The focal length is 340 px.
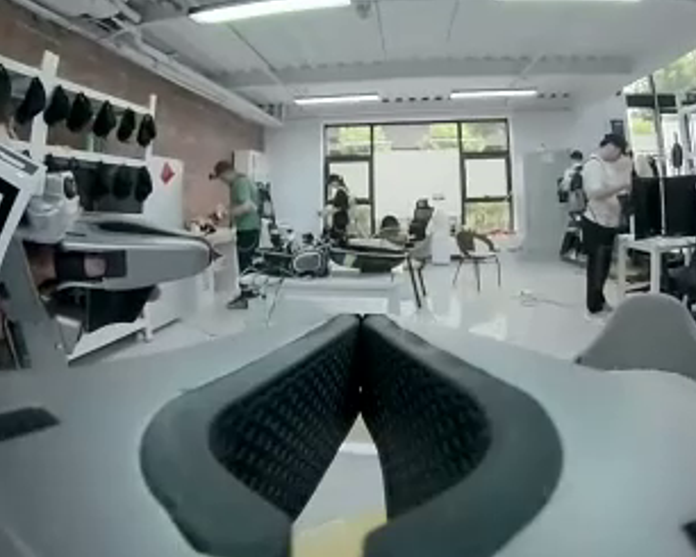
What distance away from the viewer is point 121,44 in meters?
2.287

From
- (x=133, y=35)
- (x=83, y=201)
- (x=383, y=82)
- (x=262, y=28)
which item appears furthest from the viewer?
(x=383, y=82)

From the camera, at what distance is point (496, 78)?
361.6cm

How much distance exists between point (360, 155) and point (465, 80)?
174.4cm

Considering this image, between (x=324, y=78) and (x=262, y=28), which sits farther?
(x=324, y=78)

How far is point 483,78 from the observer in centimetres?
357.9

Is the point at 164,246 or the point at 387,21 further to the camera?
the point at 387,21

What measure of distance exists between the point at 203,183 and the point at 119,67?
1.966 m

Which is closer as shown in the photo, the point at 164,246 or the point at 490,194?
the point at 164,246

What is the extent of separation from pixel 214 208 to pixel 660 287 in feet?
16.935

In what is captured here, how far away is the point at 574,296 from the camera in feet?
11.490

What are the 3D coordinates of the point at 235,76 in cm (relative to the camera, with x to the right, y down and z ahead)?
(-161.4, -267.0, 406.4)

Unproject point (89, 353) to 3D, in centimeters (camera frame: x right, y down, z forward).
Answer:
(-192.6, 69.5, 244.6)

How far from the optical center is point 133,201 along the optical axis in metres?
2.470

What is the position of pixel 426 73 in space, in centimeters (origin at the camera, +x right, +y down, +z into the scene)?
(98.1, -244.5, 364.0)

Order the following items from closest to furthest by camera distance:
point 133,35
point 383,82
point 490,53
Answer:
1. point 133,35
2. point 490,53
3. point 383,82

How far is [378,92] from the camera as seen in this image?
13.532ft

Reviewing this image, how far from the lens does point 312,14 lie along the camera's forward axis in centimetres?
251.7

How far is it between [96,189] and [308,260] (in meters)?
1.640

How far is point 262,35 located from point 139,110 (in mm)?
1609

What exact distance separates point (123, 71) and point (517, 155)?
506.9cm

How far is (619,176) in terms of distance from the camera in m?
2.317

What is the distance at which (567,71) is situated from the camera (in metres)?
3.272
